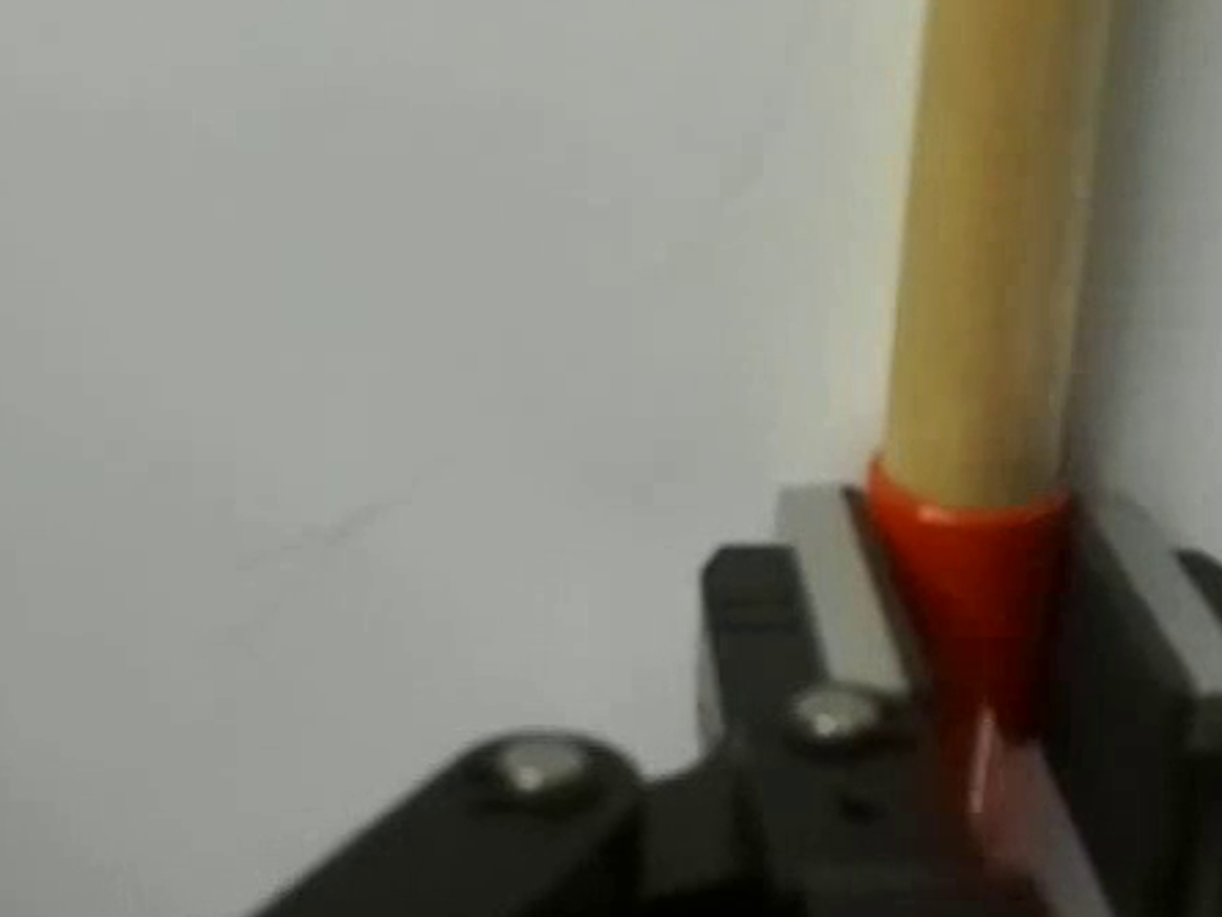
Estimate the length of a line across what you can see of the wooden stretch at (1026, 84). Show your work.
Actual size ~ 1.4 cm
Edge pixels: (917, 72), (1108, 93)
Size in pixels = sqrt((1108 - 917)**2 + (93 - 72)**2) = 192 px
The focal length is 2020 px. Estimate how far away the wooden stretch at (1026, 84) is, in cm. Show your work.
Distance from the camera = focal length * actual size / size in pixels = 2020 * 1.4 / 192 = 14.7 cm
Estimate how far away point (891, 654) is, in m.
0.139
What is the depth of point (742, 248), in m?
0.161
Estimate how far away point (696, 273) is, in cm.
16.3
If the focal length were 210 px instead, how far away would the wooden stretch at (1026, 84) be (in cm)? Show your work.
Distance from the camera = focal length * actual size / size in pixels = 210 * 1.4 / 192 = 1.5 cm
